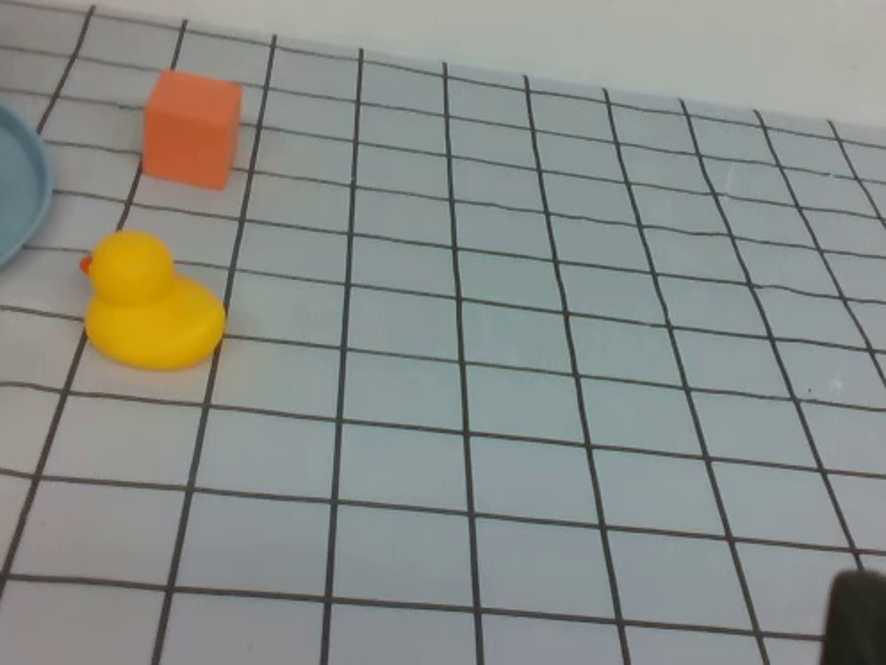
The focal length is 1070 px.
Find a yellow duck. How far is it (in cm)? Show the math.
Location: (150, 303)
Opposite edges: (91, 257), (197, 363)
Apparent size = sqrt((197 - 91)^2 + (363 - 257)^2) = 150 px
True size: about 4.9 cm
Distance from the camera = focal length * true size / apparent size = 1070 * 4.9 / 150 = 35.0 cm
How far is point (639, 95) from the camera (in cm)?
59.3
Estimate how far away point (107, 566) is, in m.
0.31
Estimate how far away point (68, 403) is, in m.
0.35
